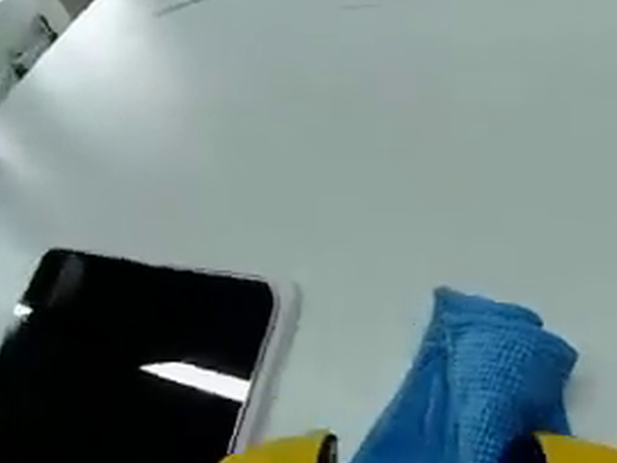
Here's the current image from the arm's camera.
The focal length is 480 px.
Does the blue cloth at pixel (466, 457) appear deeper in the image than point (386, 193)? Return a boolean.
false
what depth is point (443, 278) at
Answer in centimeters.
17.5 cm
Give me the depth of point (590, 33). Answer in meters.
0.215 m
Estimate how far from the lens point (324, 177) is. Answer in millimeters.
234 mm
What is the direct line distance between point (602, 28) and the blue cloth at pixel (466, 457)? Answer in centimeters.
23.7 cm
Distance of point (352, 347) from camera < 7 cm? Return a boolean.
false
